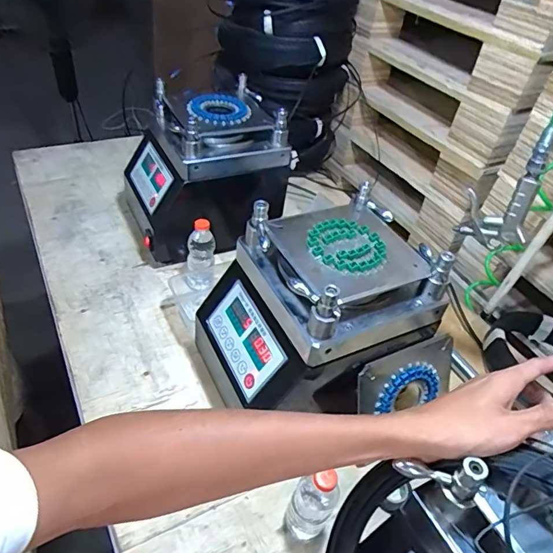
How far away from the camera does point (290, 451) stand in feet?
1.173

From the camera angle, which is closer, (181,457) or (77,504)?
(77,504)

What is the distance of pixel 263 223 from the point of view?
624 millimetres

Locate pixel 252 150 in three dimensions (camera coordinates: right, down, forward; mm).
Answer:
(-45, -237, 868)

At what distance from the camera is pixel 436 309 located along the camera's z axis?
2.020ft

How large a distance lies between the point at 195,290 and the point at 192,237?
0.108 m

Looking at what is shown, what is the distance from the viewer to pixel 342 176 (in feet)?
4.759

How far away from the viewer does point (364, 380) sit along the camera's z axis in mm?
616

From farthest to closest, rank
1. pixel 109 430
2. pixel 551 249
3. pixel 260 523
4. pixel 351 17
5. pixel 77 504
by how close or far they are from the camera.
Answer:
pixel 351 17, pixel 551 249, pixel 260 523, pixel 109 430, pixel 77 504

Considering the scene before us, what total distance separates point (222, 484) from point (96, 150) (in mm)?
1074

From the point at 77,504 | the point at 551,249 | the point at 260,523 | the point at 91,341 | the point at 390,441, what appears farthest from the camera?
the point at 551,249

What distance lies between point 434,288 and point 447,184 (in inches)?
23.18

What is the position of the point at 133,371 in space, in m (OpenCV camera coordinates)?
(-0.234, 0.155, 0.758)

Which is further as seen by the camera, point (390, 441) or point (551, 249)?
point (551, 249)

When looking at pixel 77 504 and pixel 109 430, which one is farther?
pixel 109 430

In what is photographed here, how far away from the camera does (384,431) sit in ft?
1.219

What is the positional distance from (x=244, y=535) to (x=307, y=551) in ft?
0.270

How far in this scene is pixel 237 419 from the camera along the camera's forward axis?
359 mm

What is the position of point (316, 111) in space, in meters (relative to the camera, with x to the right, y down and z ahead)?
(0.106, -0.435, 1.220)

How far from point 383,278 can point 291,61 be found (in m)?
0.739

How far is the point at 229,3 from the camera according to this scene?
3.741 ft

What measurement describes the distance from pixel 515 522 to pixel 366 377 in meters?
0.270

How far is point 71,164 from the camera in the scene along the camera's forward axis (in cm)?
117.5
